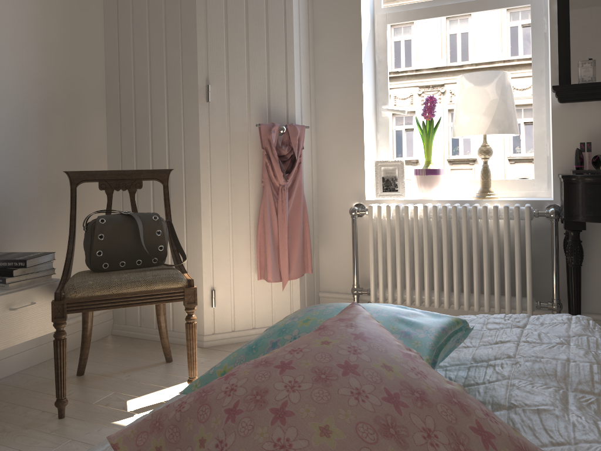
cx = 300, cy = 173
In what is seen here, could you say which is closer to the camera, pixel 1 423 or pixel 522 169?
pixel 1 423

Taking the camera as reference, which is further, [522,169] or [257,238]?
[522,169]

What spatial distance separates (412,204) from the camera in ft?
9.01

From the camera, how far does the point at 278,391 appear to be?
1.72ft

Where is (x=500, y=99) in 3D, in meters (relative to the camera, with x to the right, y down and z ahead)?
(1.00, -0.37, 2.58)

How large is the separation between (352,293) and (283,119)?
102cm

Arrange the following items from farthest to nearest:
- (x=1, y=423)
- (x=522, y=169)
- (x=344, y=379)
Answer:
(x=522, y=169) > (x=1, y=423) > (x=344, y=379)

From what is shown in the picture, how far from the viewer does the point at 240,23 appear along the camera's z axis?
2663 millimetres

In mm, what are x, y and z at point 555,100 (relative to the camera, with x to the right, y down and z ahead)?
(1237, -352, 2512)

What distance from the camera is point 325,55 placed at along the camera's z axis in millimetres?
2998

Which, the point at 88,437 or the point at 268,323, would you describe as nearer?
the point at 88,437

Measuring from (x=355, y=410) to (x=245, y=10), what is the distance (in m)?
2.46

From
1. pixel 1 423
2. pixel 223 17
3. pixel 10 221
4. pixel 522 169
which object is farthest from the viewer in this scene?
pixel 522 169

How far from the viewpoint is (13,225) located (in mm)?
2318

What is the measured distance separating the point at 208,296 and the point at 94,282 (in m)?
0.76

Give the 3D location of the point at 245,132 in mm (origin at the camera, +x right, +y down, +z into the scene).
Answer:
(-283, -211, 2670)

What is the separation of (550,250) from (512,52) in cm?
108

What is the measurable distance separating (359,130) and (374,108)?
0.84 feet

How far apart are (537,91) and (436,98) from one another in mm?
523

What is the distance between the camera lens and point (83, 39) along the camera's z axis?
2.70 m

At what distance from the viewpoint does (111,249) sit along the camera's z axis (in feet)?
6.73

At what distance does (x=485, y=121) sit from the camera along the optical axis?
2.58 meters

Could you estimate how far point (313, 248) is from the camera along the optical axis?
2976 millimetres
